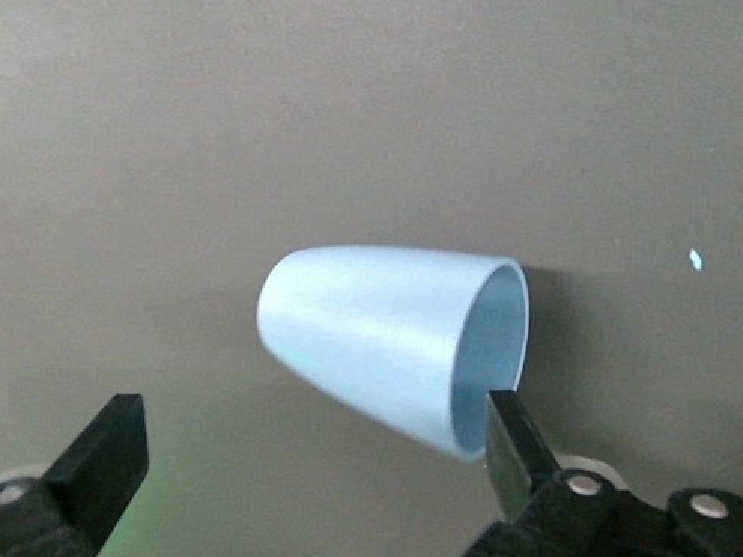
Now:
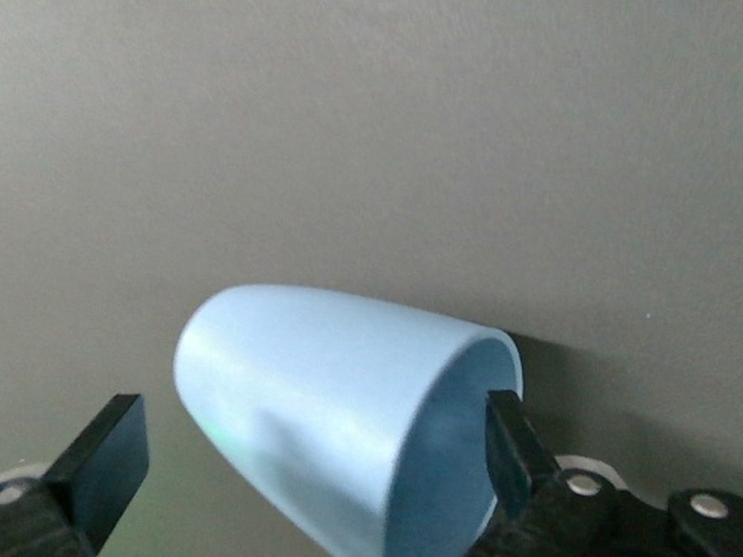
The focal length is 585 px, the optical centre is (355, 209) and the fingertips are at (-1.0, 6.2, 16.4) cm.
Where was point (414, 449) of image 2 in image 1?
[462, 361]
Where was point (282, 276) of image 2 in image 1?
[330, 241]
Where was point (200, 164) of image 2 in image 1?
[244, 157]
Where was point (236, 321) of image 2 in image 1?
[306, 280]
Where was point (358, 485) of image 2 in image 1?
[426, 395]
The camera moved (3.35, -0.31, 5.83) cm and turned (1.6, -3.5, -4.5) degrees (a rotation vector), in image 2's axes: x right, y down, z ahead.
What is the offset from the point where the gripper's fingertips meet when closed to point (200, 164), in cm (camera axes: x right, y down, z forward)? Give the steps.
In image 1: (244, 157)
Lens distortion: small
Corrected for the turn = (244, 157) rotated by (-1.6, 3.5, 4.5) degrees = (285, 167)
Parallax in x = 285 - 200 = 85 px
Pixels from centre = 285 - 355 = -70 px
Depth = (focal length * move right - pixels from centre * move ahead) / parallax = (585 * 3.35 - (-70) * 5.83) / 85 = (1959.75 - (-408.1)) / 85 = 2367.85 / 85 = 27.9 cm
Right of the camera = (x - centre x) * depth / focal length = (200 - 355) * 27.9 / 585 = -7.4 cm
Down from the camera = (y - centre y) * depth / focal length = (164 - 209) * 27.9 / 585 = -2.1 cm
Offset = (right, down, depth) - fingertips = (-7.4, -2.1, 27.9) - (-1.0, 6.2, 16.4) = (-6.4, -8.3, 11.5) cm
Would the fingertips close on that exact spot? no
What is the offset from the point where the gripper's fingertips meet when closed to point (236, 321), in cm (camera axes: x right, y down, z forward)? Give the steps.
In image 1: (306, 280)
Lens distortion: small
Corrected for the turn = (306, 280) rotated by (-1.6, 3.5, 4.5) degrees = (336, 294)
Parallax in x = 336 - 236 = 100 px
Pixels from centre = 336 - 355 = -19 px
Depth = (focal length * move right - pixels from centre * move ahead) / parallax = (585 * 3.35 - (-19) * 5.83) / 100 = (1959.75 - (-110.77)) / 100 = 2070.52 / 100 = 20.7 cm
Right of the camera = (x - centre x) * depth / focal length = (236 - 355) * 20.7 / 585 = -4.2 cm
Down from the camera = (y - centre y) * depth / focal length = (321 - 209) * 20.7 / 585 = 4.0 cm
Offset = (right, down, depth) - fingertips = (-4.2, 4.0, 20.7) - (-1.0, 6.2, 16.4) = (-3.2, -2.2, 4.3) cm
Would the fingertips close on that exact spot? no
